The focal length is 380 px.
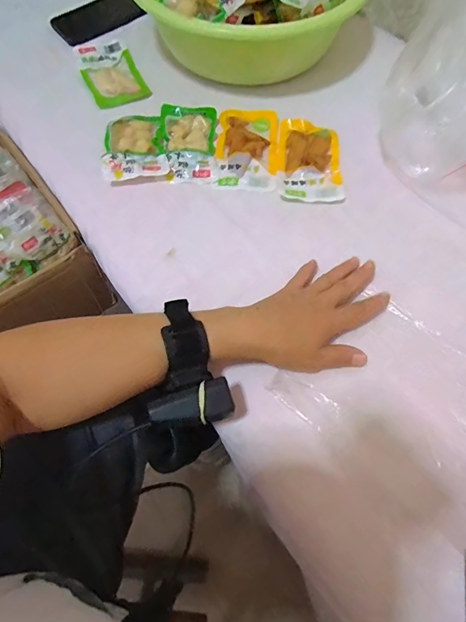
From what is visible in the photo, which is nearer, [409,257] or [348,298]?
[348,298]

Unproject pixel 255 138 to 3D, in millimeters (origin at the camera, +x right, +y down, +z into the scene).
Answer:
(30, -231, 514)

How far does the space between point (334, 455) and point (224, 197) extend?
314mm

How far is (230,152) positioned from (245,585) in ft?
2.546

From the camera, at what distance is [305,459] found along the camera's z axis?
341 millimetres

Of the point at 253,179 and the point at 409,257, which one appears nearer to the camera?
the point at 409,257

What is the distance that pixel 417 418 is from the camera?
349 mm

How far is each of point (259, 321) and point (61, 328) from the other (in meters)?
0.161

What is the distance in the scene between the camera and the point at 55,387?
0.927 feet

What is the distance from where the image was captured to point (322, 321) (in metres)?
0.363

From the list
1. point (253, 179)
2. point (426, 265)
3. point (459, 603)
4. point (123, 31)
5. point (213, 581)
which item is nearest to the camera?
point (459, 603)

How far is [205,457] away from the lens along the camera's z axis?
2.257 feet

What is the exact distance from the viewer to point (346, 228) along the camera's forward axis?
447mm

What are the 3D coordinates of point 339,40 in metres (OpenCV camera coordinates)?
(0.187, -0.472, 0.671)

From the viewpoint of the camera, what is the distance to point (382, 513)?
319 millimetres

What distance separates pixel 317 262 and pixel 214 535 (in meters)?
0.652

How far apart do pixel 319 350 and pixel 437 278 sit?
18.1 centimetres

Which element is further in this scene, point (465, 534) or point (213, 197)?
point (213, 197)

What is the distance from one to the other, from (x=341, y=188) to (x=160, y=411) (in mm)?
343

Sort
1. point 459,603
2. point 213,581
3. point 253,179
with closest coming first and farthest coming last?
point 459,603
point 253,179
point 213,581

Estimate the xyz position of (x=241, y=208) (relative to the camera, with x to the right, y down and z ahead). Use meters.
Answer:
(0.010, -0.123, 0.460)

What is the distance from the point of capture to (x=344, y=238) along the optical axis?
1.443 ft

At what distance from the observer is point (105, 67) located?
57.7cm
